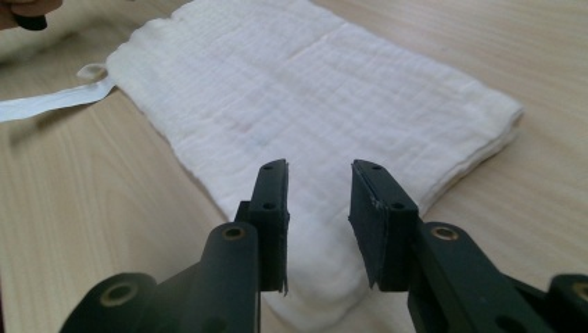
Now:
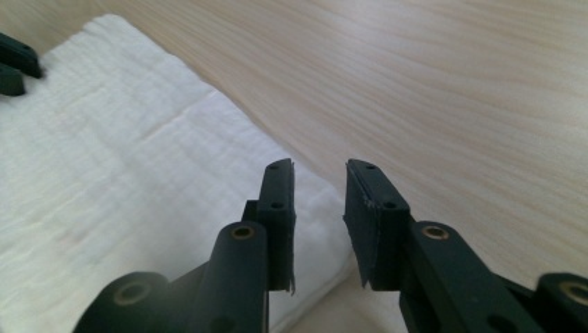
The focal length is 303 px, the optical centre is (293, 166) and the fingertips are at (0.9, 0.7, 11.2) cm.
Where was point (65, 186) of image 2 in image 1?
[226, 94]
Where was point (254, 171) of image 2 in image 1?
[401, 73]
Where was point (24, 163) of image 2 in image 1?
[185, 81]
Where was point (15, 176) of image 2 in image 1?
[181, 89]
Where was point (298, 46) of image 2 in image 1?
out of view
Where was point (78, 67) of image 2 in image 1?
[214, 14]
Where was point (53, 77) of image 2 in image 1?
[193, 23]
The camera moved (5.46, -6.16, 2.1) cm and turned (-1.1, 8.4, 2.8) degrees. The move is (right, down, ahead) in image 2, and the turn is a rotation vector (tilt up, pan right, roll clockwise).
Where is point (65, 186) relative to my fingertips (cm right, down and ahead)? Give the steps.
Match in image 1: (226, 94)
Lens distortion: small
Without the rotation = (226, 94) rotated by (1.1, -8.4, -2.8) degrees = (173, 89)
Parallax in x = 173 - 65 = 108 px
Pixels from centre = 173 - 293 = -120 px
Depth = (focal length × move right - pixels from centre × move ahead) / parallax = (303 × 5.46 - (-120) × 2.1) / 108 = (1654.38 - (-252)) / 108 = 1906.38 / 108 = 17.7 cm
Right of the camera ≈ -13.5 cm
Down from the camera ≈ 1.2 cm
From the fingertips = (right, down, depth) - fingertips = (-13.5, 1.2, 17.7) - (0.9, 0.7, 11.2) = (-14.4, 0.5, 6.5) cm
Would closing now pinch that exact spot? no
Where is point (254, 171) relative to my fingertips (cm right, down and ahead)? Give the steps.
Match in image 1: (401, 73)
Lens distortion: small
Without the rotation = (401, 73) rotated by (1.1, -8.4, -2.8) degrees = (349, 66)
Parallax in y = 66 - 171 = -105 px
Pixels from centre = 66 - 166 = -100 px
Depth = (focal length × move down - pixels from centre × move ahead) / parallax = (303 × (-6.16) - (-100) × 2.1) / (-105) = (-1866.48 - (-210)) / (-105) = -1656.48 / (-105) = 15.8 cm
Right of the camera = (x - centre x) × depth / focal length = (254 - 293) × 15.8 / 303 = -2.0 cm
Down from the camera = (y - centre y) × depth / focal length = (171 - 166) × 15.8 / 303 = 0.3 cm
From the fingertips = (right, down, depth) - fingertips = (-2.0, 0.3, 15.8) - (0.9, 0.7, 11.2) = (-2.9, -0.4, 4.6) cm
Would closing now pinch that exact spot? no
